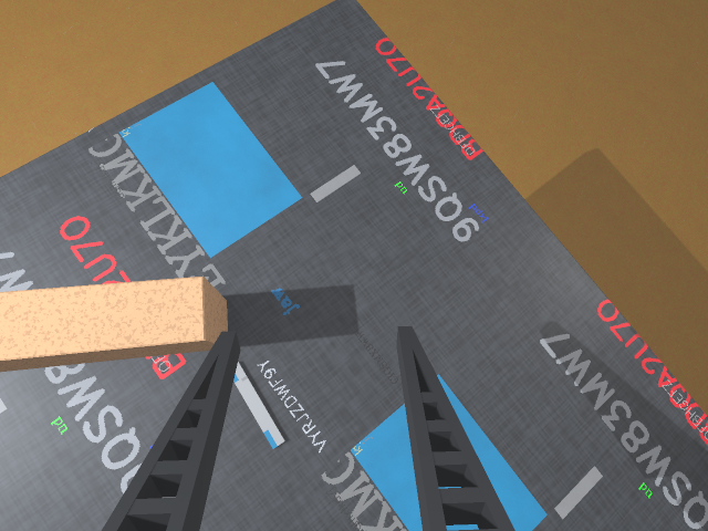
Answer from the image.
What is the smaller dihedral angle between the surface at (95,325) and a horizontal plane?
About 0 degrees.
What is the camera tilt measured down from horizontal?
About 74 degrees.
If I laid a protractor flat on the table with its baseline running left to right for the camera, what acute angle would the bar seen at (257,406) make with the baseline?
About 57 degrees.
